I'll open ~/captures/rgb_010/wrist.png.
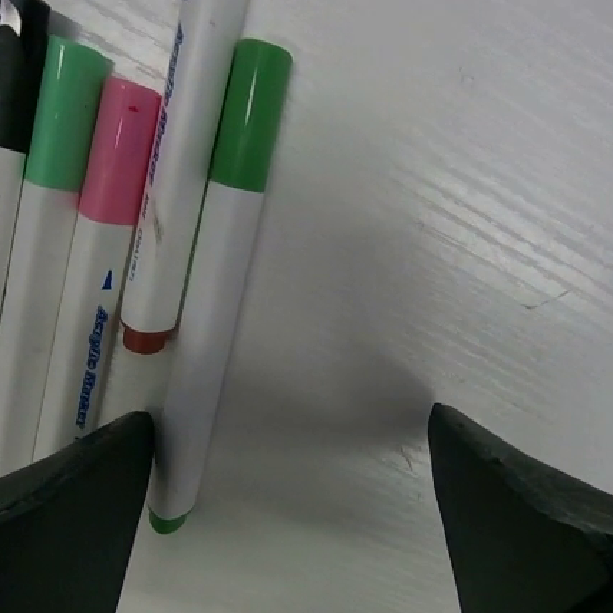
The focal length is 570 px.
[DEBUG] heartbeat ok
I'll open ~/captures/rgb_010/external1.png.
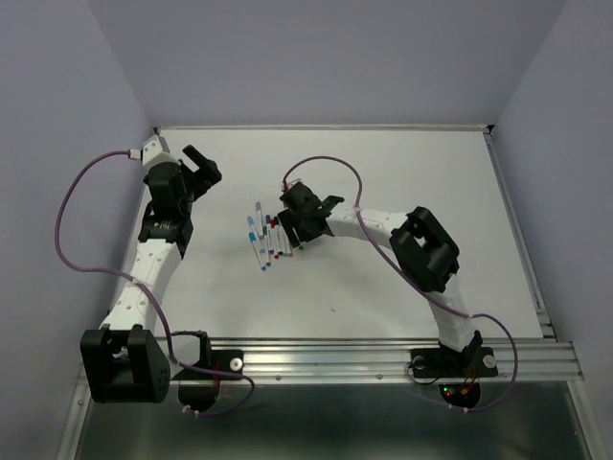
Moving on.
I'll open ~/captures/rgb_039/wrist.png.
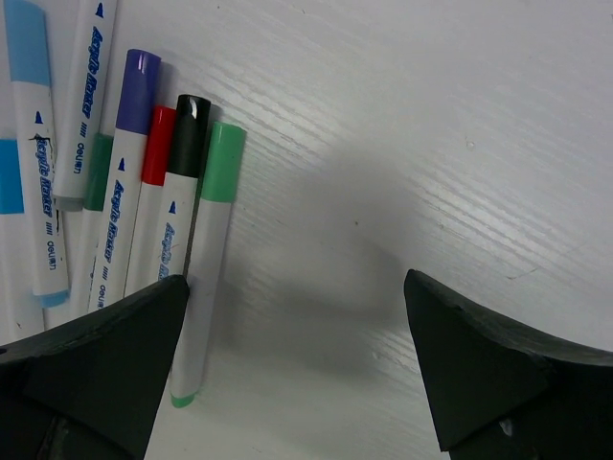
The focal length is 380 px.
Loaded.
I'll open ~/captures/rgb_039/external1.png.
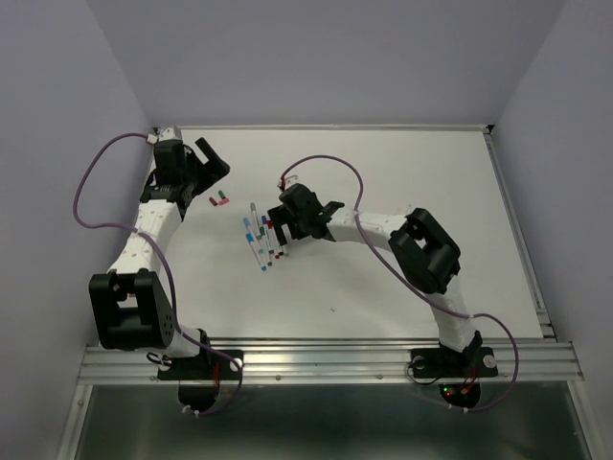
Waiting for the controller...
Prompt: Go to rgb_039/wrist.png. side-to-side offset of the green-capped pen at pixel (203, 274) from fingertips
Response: 3.8 cm to the left

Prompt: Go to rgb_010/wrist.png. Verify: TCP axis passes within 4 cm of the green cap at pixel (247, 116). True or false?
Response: false

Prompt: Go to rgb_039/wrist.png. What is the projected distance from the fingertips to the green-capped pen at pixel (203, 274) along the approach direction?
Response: 0.6 cm

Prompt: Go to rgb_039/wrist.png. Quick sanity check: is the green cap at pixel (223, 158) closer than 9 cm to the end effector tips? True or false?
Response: true

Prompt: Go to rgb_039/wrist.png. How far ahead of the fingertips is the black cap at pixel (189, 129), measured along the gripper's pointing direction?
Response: 4.0 cm

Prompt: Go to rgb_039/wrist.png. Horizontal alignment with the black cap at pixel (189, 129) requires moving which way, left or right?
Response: left

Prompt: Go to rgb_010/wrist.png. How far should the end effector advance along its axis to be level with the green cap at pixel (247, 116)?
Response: 4.0 cm

